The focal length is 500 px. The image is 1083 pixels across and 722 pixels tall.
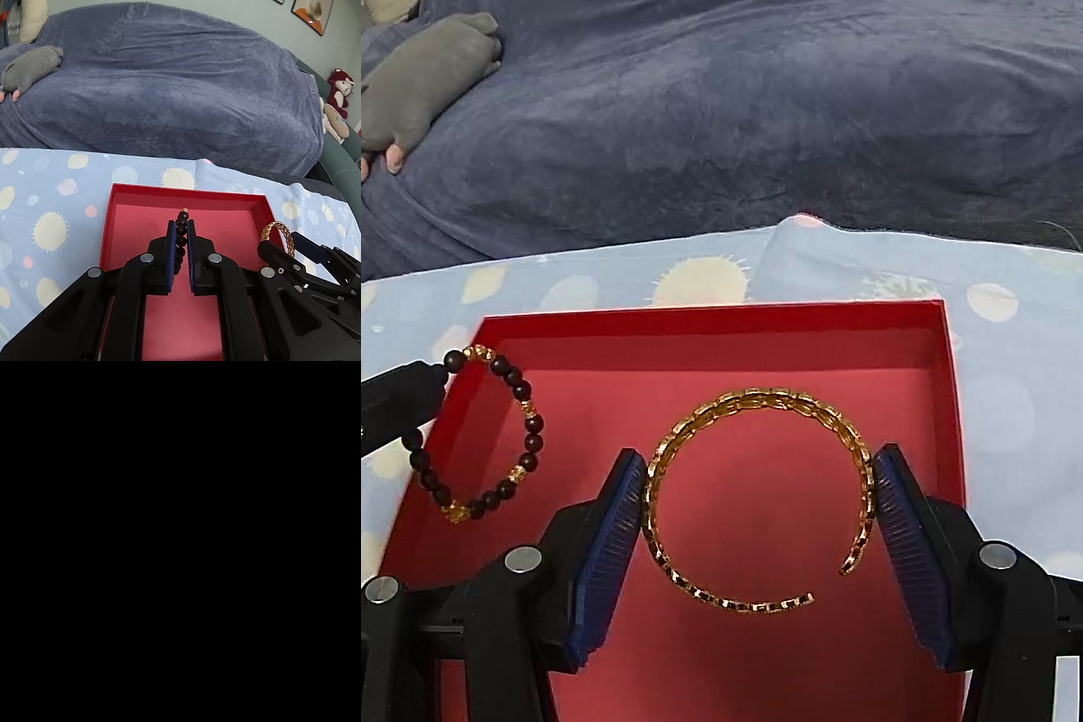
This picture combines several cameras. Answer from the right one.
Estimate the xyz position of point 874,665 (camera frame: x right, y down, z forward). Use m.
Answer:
(0.056, 0.117, 0.162)

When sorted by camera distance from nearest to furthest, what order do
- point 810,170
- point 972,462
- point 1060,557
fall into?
point 1060,557, point 972,462, point 810,170

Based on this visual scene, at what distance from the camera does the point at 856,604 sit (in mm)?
179

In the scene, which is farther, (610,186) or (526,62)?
(526,62)

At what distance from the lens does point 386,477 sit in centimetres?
28.4

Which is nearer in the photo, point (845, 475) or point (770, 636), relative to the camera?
point (770, 636)

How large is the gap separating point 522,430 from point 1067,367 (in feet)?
0.963

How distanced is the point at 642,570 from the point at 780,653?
71mm

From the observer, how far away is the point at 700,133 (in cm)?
66.7

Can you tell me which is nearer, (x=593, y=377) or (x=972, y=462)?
(x=972, y=462)

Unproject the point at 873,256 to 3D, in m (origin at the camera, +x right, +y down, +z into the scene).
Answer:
(0.089, -0.061, 0.285)

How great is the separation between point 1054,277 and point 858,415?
14.7 cm

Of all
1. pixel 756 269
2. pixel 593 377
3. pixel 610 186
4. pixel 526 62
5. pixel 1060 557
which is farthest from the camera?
pixel 526 62

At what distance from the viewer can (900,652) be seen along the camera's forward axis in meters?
0.162

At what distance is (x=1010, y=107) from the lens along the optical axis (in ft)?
1.769

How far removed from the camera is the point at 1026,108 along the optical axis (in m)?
0.533

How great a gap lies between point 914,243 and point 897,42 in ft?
1.605

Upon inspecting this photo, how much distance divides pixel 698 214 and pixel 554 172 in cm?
24.8

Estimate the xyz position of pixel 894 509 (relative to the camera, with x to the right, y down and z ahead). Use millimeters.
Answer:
(37, 33, 103)

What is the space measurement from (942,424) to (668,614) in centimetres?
13.9

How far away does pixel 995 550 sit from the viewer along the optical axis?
0.241ft

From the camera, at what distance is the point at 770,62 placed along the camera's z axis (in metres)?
0.623

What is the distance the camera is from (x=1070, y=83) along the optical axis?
496 mm
